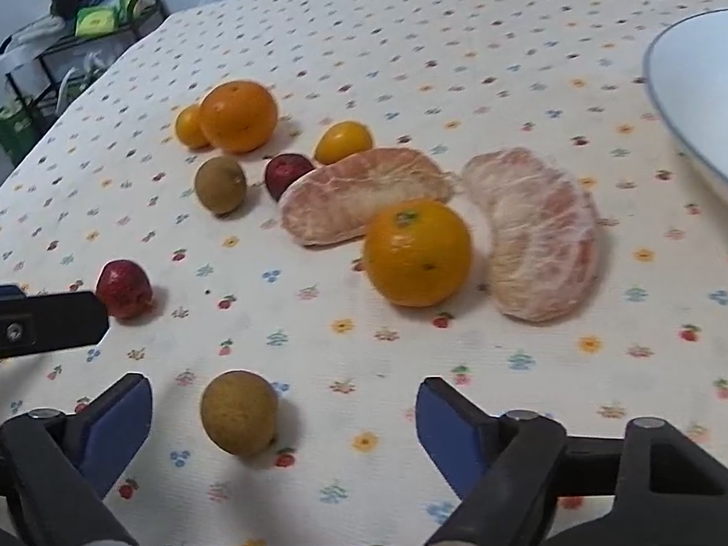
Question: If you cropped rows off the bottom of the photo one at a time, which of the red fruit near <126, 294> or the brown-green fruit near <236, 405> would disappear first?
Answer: the brown-green fruit

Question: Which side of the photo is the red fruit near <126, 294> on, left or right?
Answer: left

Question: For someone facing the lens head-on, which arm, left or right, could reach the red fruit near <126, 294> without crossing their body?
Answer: right

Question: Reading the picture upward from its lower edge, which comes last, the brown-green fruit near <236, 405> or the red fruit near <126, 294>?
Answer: the red fruit

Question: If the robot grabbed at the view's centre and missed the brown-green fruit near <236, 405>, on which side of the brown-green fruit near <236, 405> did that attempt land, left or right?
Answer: right

